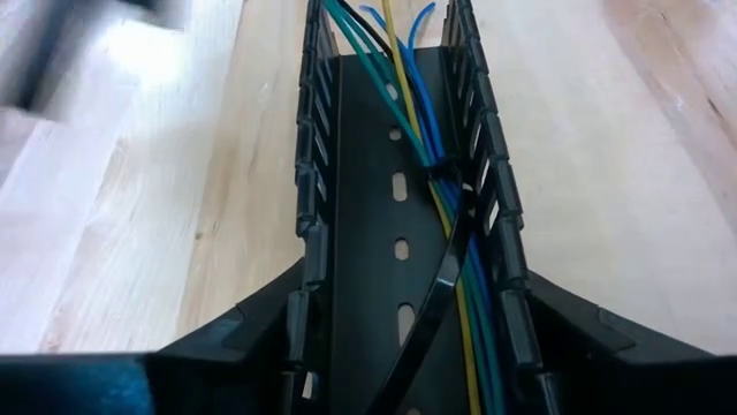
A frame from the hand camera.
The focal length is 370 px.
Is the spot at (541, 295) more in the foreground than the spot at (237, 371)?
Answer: Nope.
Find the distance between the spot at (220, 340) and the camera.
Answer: 6.2 cm.
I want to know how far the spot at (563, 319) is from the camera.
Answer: 7.1 cm.
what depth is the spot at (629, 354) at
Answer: 5.7 cm.
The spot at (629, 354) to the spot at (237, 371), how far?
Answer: 5.9 cm.
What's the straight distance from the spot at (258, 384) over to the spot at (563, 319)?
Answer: 5.7 cm.
